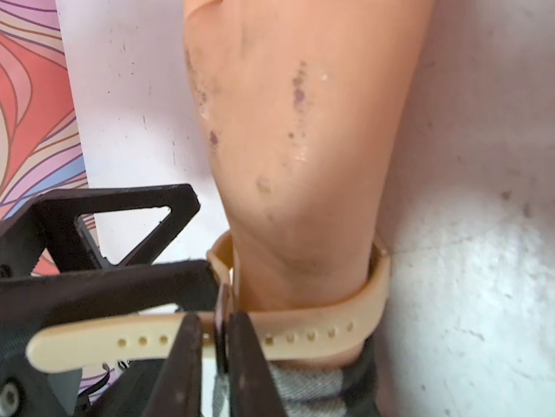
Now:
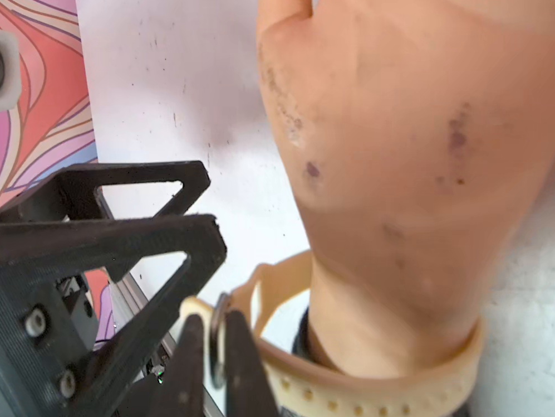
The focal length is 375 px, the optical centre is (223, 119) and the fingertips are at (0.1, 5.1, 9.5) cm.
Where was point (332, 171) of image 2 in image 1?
[225, 138]
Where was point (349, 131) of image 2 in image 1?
[236, 99]
